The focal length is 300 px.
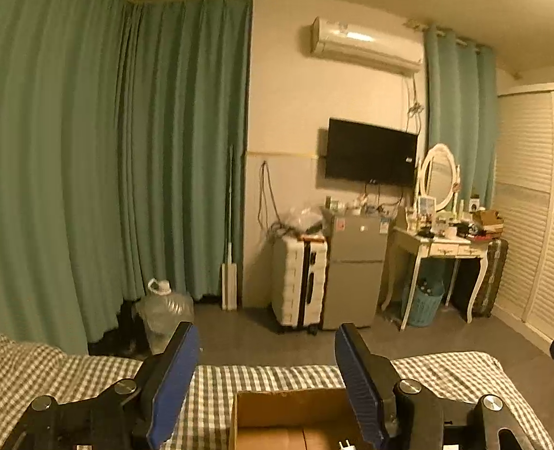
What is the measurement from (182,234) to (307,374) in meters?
1.783

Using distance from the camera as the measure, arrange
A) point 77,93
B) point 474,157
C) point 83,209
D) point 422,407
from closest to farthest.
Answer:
point 422,407 < point 77,93 < point 83,209 < point 474,157

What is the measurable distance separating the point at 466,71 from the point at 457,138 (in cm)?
68.0

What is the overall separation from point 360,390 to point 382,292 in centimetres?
241.7

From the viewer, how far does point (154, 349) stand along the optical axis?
150.5cm

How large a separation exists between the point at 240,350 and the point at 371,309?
0.935 metres

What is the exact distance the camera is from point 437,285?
2.069 m

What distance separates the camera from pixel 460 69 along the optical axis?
6.573 feet

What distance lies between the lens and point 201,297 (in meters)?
2.248

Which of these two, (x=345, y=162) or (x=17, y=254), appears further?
(x=345, y=162)

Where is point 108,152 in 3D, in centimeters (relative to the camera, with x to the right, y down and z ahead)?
(-110.1, -50.4, 172.1)

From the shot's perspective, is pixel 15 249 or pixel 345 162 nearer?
pixel 15 249

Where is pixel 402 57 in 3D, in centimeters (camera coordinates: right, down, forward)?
(93.9, -127.5, 185.8)

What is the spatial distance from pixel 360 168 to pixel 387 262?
74.8cm

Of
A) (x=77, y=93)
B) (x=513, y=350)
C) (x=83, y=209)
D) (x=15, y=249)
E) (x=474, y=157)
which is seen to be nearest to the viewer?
(x=15, y=249)

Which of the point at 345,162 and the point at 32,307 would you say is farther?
the point at 345,162

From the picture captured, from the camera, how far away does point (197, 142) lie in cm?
199.9

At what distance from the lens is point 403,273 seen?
2.199 meters

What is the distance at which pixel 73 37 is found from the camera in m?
1.035

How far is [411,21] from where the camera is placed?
1.927 m

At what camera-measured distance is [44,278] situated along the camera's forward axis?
1.005 meters

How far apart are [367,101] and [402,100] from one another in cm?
31.9

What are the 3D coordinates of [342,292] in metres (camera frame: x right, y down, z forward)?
(0.426, 0.433, 1.885)
